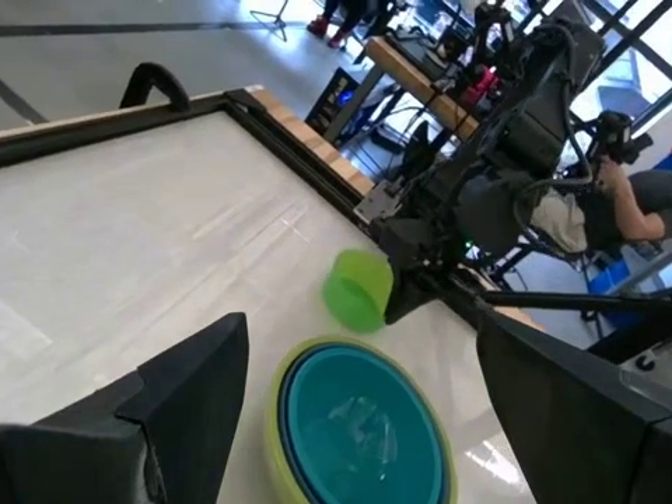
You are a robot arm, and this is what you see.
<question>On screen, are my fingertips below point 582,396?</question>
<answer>No.</answer>
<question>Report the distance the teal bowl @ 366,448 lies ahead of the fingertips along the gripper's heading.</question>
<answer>22.0cm along the approach axis.</answer>
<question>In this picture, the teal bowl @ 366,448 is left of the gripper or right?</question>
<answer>From what I can see, right.</answer>
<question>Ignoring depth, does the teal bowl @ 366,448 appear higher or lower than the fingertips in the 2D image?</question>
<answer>The teal bowl @ 366,448 is lower in the 2D image.</answer>
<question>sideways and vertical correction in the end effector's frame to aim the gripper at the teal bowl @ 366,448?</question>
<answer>Move the gripper 2.8cm right and 24.0cm down.</answer>
